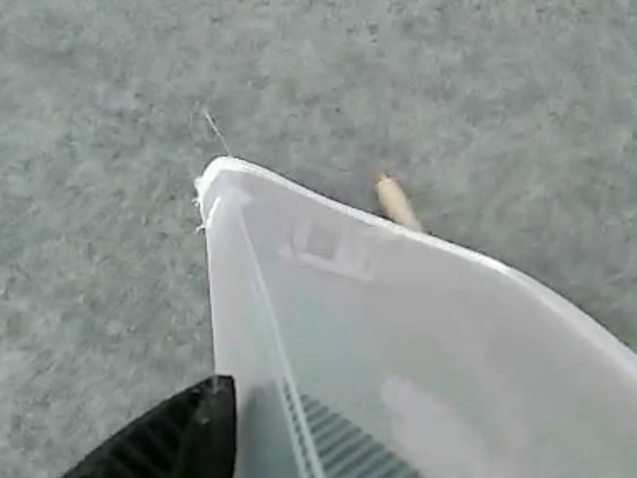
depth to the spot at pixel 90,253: 29cm
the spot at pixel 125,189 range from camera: 30cm
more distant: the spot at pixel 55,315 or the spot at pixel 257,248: the spot at pixel 55,315
